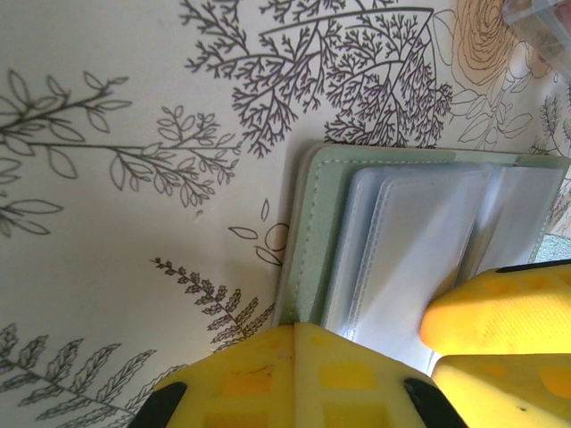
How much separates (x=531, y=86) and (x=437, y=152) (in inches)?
2.26

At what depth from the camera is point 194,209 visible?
0.068m

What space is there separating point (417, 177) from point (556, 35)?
71 mm

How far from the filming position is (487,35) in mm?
102

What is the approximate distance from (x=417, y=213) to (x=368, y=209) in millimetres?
20

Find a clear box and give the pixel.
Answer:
(544, 18)

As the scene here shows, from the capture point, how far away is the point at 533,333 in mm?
112

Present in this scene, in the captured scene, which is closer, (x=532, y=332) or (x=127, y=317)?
(x=127, y=317)

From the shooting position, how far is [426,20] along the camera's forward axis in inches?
3.37

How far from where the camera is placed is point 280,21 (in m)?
0.064

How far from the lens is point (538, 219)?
169 millimetres

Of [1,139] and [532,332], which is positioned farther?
[532,332]

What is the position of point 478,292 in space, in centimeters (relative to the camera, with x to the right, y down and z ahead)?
(6.7, 2.7, 12.1)

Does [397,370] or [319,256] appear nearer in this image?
[397,370]

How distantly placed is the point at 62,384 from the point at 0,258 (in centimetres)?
2.8

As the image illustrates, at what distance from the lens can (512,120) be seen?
128 millimetres

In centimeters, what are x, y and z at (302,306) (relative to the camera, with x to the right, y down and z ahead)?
(0.4, 2.4, 9.2)

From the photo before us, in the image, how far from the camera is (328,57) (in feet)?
0.240
